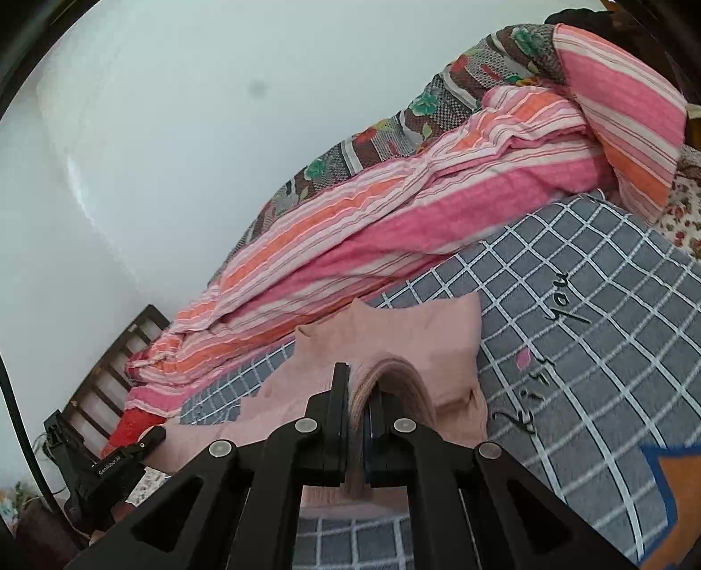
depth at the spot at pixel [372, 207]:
43.3cm
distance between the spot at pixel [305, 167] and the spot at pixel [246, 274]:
27.8cm
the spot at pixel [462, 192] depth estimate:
37.0cm
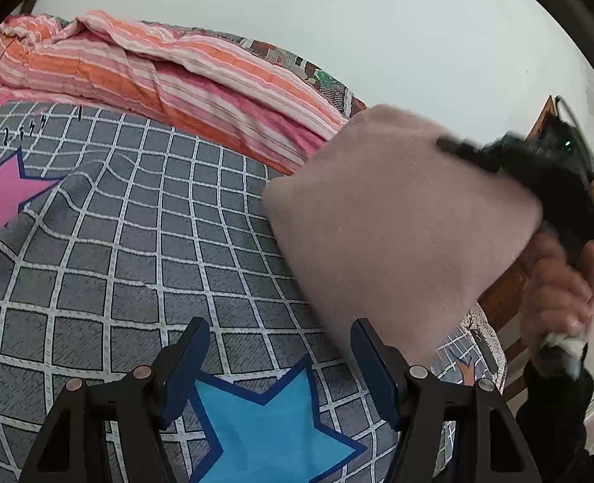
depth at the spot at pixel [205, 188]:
33.5cm
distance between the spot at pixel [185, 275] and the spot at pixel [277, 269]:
11.7cm
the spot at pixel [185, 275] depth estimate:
20.5cm
